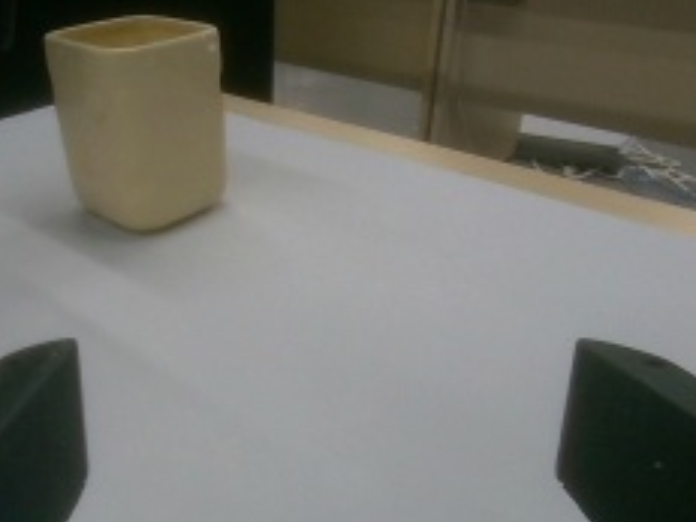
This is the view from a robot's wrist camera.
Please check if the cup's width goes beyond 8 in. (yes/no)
No.
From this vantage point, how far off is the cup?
About 14.4 in.
